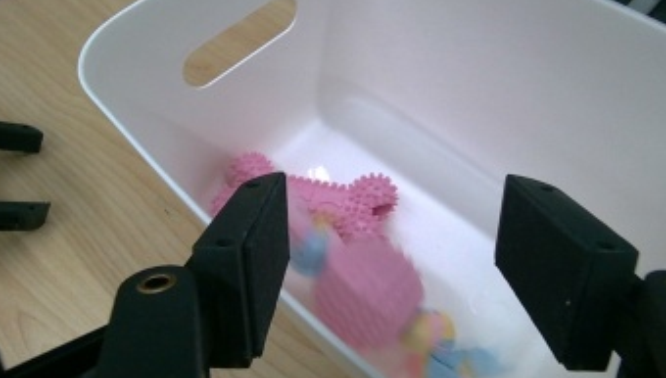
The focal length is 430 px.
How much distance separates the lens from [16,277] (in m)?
0.298

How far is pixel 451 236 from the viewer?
0.917 feet

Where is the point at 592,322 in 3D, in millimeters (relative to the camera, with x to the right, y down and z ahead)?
(45, 23, 71)

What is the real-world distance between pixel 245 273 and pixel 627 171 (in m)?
0.223

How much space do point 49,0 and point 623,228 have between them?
21.68 inches

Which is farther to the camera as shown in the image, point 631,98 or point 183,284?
point 631,98

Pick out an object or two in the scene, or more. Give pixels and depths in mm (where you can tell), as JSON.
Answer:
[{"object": "blurred pink toy", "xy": [367, 284]}, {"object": "bin", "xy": [142, 16], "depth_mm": 200}, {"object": "slot handle", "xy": [239, 24]}]

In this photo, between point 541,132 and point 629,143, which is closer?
point 629,143

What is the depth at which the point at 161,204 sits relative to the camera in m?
0.317

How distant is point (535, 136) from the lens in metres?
0.249

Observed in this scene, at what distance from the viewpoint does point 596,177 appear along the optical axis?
0.232m

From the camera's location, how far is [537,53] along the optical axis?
217 mm

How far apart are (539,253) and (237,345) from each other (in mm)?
60

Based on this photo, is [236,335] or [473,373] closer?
[236,335]

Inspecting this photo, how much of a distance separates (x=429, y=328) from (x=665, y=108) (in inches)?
6.46

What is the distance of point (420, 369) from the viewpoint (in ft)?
0.771

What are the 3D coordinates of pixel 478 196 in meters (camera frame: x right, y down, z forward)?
(0.102, 0.005, 0.291)

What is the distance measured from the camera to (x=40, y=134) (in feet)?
1.113
